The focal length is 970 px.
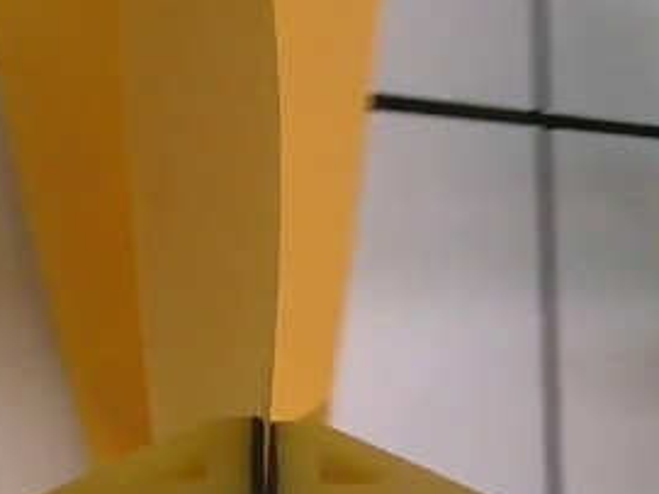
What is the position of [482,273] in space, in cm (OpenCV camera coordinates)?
(3.4, 0.5, 22.2)

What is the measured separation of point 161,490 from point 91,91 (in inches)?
3.77

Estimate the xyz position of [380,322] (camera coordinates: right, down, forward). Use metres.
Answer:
(0.010, 0.015, 0.202)

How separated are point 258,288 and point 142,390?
0.05 meters

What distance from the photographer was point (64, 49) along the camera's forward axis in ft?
0.51

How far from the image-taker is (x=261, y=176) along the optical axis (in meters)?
0.12

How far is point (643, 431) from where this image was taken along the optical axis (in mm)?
258

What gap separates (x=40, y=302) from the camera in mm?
156

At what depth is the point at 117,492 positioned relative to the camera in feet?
0.25

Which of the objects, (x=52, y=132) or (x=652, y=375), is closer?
(x=52, y=132)

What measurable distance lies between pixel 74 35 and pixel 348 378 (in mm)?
87

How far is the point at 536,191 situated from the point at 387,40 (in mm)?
56

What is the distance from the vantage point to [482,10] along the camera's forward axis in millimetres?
222

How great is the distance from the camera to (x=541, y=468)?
23.4 cm

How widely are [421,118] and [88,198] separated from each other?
0.267ft

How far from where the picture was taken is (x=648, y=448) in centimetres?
26.0

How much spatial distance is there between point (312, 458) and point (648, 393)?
0.20m

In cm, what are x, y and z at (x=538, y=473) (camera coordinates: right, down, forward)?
(4.7, 5.1, 23.3)

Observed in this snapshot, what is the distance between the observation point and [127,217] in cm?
16.2
